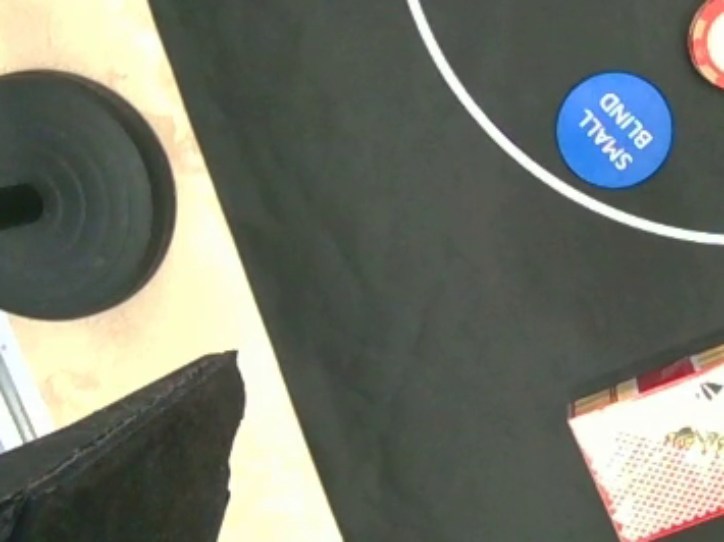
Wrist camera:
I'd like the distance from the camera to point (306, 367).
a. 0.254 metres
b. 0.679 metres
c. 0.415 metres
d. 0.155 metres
c

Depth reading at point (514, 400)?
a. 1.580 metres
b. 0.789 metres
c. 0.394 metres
c

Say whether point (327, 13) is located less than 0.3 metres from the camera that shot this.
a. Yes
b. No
b

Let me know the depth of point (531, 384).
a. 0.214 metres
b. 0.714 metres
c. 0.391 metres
c

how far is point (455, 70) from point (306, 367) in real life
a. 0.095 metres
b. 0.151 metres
b

